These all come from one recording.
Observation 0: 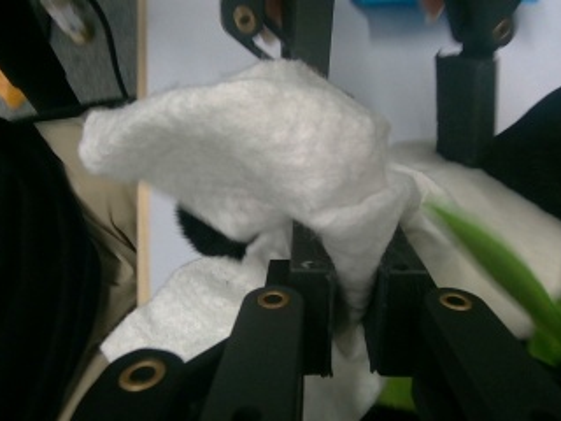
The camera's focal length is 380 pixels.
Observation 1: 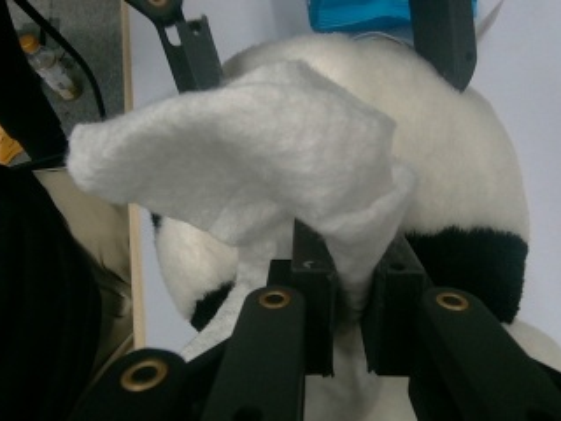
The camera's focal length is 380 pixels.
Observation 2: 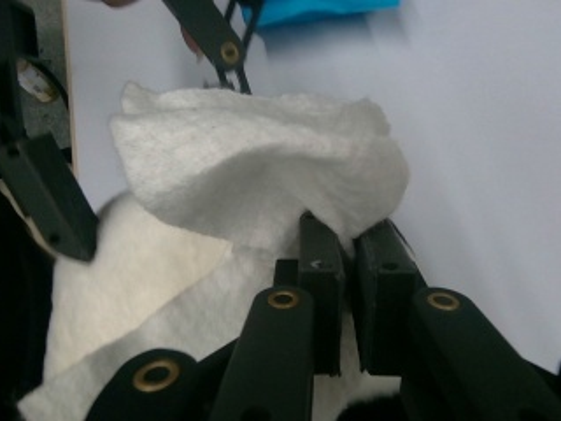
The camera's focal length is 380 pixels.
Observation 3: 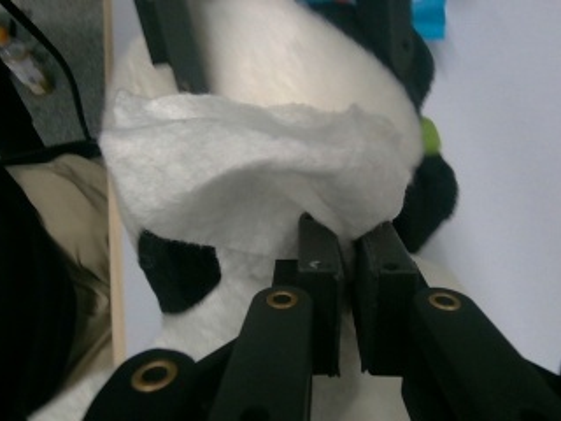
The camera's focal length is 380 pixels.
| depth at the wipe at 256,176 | 0.086 m |
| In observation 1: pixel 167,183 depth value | 0.079 m |
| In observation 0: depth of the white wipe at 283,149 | 0.068 m |
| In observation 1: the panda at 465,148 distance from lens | 0.117 m |
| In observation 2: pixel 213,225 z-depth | 0.094 m |
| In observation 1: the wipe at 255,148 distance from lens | 0.067 m |
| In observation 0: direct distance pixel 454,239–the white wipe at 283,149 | 0.058 m |
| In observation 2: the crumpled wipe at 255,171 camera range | 0.087 m |
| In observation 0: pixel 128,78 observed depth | 1.060 m |
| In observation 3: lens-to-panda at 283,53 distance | 0.124 m |
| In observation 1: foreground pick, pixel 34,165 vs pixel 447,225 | Pixel 447,225 |
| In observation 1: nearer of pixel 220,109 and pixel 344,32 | Pixel 220,109 |
